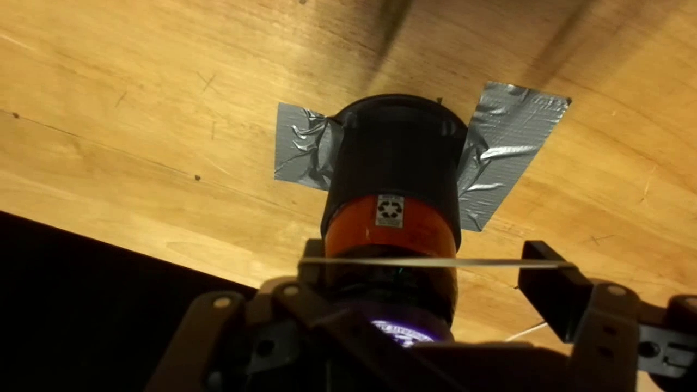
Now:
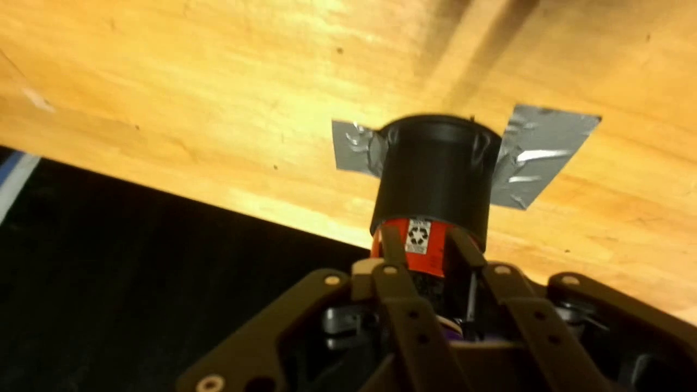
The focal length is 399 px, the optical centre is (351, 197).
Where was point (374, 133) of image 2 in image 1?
[328, 120]
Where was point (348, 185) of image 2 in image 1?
[284, 204]
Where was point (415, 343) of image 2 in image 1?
on the gripper
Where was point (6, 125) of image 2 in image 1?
out of view
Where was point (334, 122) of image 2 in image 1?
[281, 105]
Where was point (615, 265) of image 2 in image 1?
hidden
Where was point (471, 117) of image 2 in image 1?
[438, 100]
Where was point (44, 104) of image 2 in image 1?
out of view
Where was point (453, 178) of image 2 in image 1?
[423, 160]
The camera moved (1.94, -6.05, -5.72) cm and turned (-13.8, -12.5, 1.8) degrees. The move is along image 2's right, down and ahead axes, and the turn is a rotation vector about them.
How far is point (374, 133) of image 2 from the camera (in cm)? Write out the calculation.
In image 1: (328, 120)
Lens distortion: small
With the camera's turn undone = (328, 120) rotated by (13.8, 12.5, -1.8) degrees = (413, 11)
Parallax in y = 11 - 133 = -122 px
Pixels from centre = 11 - 197 = -186 px
Depth = (focal length * move down - pixels from centre * move ahead) / parallax = (399 * (-6.05) - (-186) * (-5.72)) / (-122) = (-2413.95 - 1063.92) / (-122) = -3477.87 / (-122) = 28.5 cm
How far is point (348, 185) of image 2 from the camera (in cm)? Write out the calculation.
In image 1: (284, 204)
Lens distortion: small
With the camera's turn undone = (284, 204) rotated by (13.8, 12.5, -1.8) degrees = (370, 107)
Parallax in y = 107 - 185 = -78 px
Pixels from centre = 107 - 197 = -90 px
Depth = (focal length * move down - pixels from centre * move ahead) / parallax = (399 * (-6.05) - (-90) * (-5.72)) / (-78) = (-2413.95 - 514.8) / (-78) = -2928.75 / (-78) = 37.5 cm
